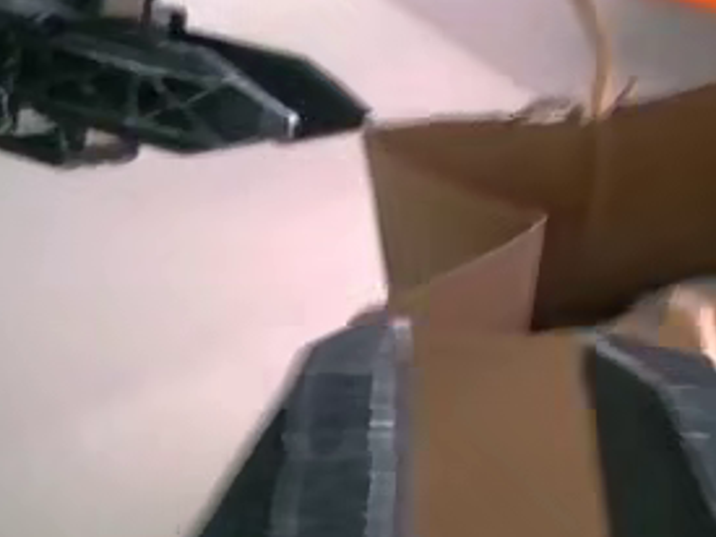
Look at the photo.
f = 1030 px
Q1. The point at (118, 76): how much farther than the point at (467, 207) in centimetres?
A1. 4.8

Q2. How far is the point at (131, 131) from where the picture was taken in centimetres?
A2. 30.0

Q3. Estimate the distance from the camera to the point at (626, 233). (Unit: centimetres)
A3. 27.3

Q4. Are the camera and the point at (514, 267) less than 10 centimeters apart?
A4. no

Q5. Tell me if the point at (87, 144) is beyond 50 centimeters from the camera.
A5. no

